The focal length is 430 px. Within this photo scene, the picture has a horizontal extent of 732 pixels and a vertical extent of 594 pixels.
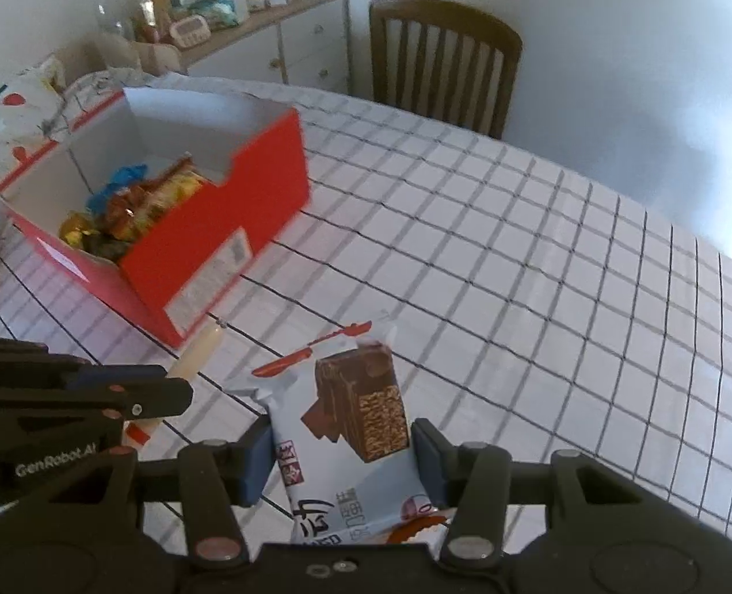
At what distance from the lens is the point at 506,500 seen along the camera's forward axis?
0.068m

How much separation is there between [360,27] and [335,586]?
1.281 meters

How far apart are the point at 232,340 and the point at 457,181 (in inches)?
11.08

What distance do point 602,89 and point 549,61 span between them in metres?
0.148

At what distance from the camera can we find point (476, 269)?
364 millimetres

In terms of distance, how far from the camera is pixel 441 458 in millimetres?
99

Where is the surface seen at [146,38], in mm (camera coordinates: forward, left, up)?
(662, 430, 530)

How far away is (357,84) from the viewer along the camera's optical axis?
119.0 cm

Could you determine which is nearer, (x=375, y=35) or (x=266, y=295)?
(x=266, y=295)

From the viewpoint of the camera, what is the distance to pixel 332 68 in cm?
107.3

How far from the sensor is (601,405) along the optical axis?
0.932 feet

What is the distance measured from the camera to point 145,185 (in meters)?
0.361

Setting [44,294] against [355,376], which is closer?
[355,376]

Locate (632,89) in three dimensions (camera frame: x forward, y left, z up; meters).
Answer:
(0.798, -0.645, 0.511)

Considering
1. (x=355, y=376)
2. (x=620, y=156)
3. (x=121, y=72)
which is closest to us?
(x=355, y=376)

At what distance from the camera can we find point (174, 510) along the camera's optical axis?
23.9cm

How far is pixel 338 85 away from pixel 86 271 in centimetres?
104.7
